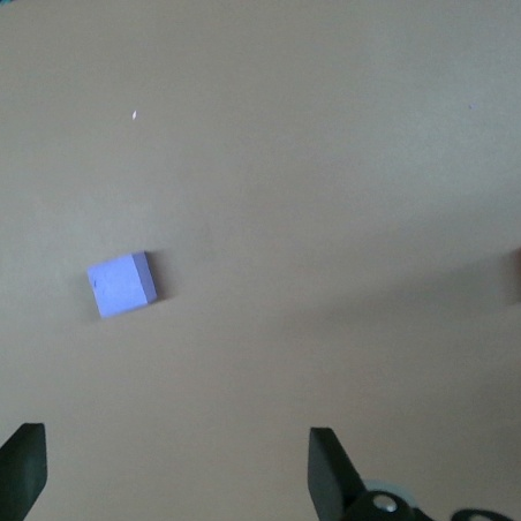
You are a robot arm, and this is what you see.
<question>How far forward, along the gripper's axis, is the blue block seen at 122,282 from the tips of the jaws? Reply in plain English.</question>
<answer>Along where the gripper points, the separation between its tips and the blue block seen at 122,282 is 36.0 cm.</answer>
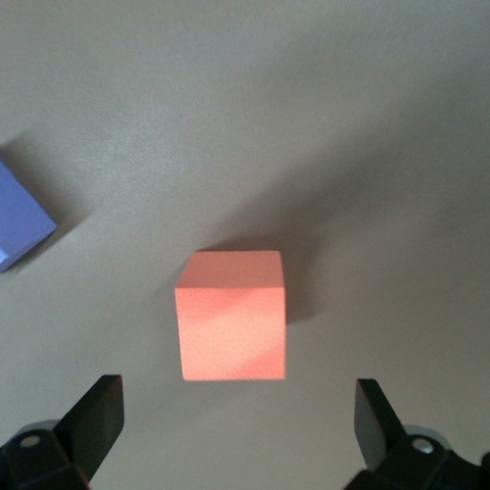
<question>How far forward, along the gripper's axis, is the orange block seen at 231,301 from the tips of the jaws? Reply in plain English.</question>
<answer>Along where the gripper points, the separation between its tips and the orange block seen at 231,301 is 4.9 cm.</answer>
